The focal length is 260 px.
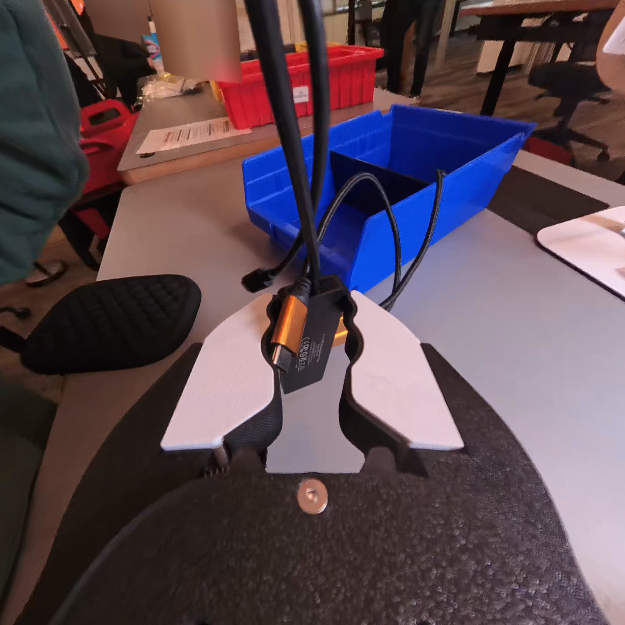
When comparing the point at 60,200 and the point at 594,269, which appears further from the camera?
the point at 594,269

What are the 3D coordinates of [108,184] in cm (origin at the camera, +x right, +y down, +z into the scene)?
(-62.9, -39.5, 80.7)

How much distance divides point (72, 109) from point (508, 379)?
431 mm

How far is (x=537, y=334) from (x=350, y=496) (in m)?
0.278

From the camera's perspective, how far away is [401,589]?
0.039 m

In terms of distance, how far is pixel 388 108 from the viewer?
2.194 feet

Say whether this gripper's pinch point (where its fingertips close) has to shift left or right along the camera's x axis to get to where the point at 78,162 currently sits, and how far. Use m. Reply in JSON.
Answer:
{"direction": "left", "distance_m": 0.213}

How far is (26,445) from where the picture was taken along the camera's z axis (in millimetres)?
213

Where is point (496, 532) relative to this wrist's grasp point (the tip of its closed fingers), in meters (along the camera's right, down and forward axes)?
(0.032, 0.046, -0.099)

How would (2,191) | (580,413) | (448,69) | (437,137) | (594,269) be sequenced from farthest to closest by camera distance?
(448,69)
(437,137)
(594,269)
(2,191)
(580,413)

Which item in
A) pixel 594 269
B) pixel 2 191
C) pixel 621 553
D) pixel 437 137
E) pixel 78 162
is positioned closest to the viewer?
pixel 621 553

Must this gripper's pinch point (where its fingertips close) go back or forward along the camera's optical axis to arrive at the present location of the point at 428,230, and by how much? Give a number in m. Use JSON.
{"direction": "forward", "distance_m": 0.082}

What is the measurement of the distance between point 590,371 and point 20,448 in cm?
46.3

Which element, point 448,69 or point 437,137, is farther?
point 448,69

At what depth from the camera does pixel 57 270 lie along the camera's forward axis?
1734 millimetres

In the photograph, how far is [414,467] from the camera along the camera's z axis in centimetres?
6.1

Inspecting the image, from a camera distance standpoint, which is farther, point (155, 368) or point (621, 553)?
point (155, 368)

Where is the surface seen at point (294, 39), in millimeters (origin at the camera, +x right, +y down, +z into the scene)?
(-332, -5119, 4912)

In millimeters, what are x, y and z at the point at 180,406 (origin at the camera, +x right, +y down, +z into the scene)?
(-36, 25, 71)

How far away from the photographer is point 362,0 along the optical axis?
357.2 cm

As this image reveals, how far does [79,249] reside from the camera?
90.3cm

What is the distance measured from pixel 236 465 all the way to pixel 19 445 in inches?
10.80

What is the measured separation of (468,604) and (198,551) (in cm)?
4.2

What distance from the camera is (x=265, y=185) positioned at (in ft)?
1.162

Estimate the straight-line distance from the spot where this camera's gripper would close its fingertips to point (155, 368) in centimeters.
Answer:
20.6

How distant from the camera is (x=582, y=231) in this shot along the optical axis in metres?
0.321

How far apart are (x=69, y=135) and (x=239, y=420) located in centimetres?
30.3
